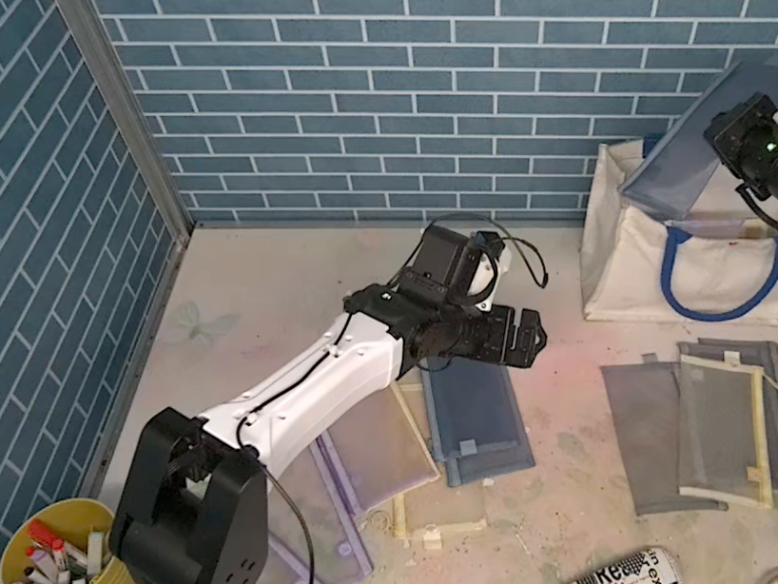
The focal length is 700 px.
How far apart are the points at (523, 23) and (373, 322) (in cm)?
55.2
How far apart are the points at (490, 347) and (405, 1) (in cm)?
50.4
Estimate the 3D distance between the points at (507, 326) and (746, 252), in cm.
38.4
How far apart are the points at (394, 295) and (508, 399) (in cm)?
39.9
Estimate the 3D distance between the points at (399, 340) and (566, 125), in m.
0.619
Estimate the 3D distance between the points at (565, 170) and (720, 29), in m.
0.326
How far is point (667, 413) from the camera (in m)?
0.991
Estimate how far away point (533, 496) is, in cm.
92.0
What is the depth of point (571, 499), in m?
0.920
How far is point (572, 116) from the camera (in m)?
1.111
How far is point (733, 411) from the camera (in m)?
0.991
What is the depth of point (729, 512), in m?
0.909
